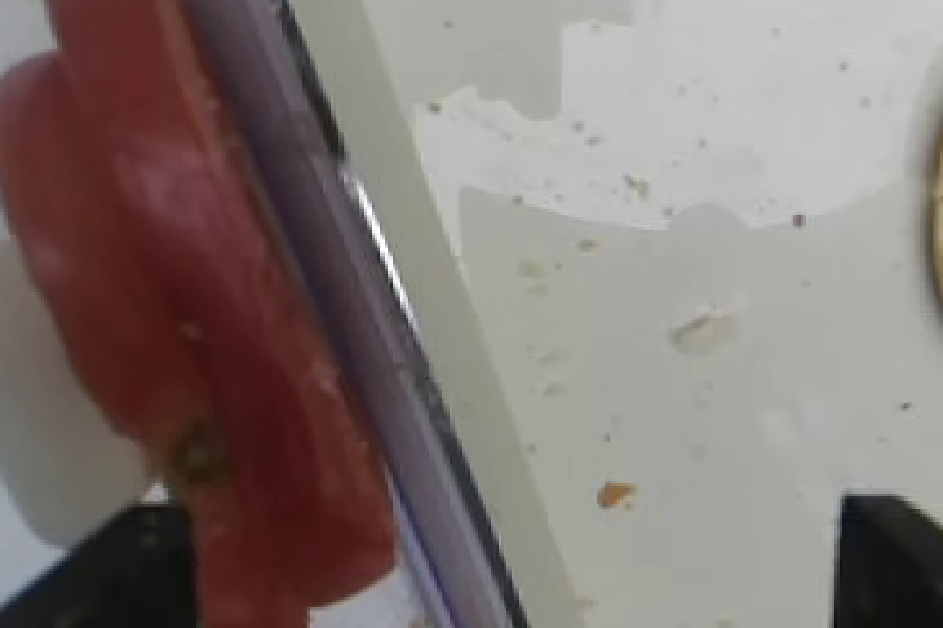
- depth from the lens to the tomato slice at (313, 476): 15 centimeters
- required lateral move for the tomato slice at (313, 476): left
